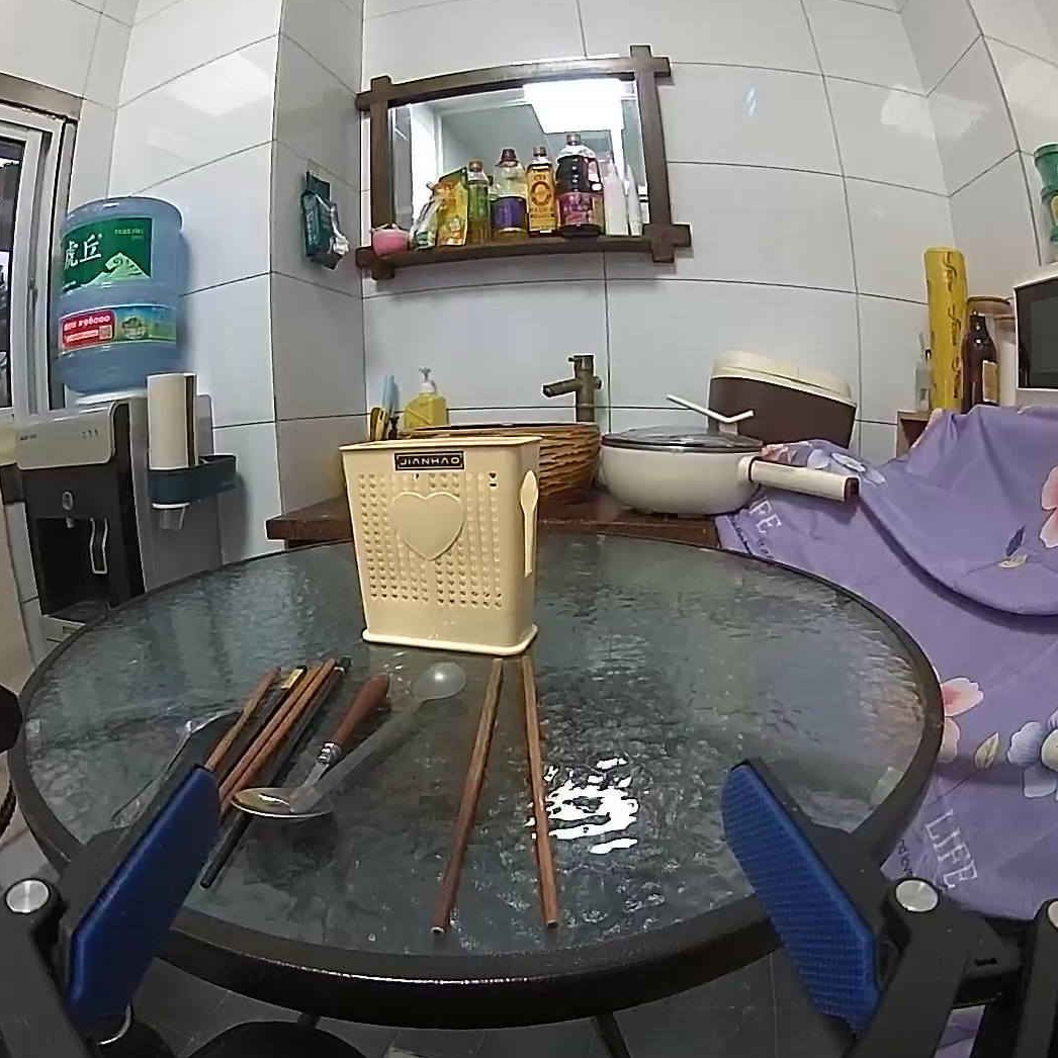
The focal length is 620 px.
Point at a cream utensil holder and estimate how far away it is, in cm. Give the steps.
Position in the image: (442, 512)
Edges: (355, 545), (534, 545)
Span in the image = 534 − 355 = 179 px
Physical span ≈ 13.8 cm
Distance = focal length × physical span ÷ span in the image = 620 × 13.8 ÷ 179 = 47.8 cm
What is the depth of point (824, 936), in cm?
6.7
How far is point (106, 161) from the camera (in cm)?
107.4
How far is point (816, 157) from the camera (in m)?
1.03
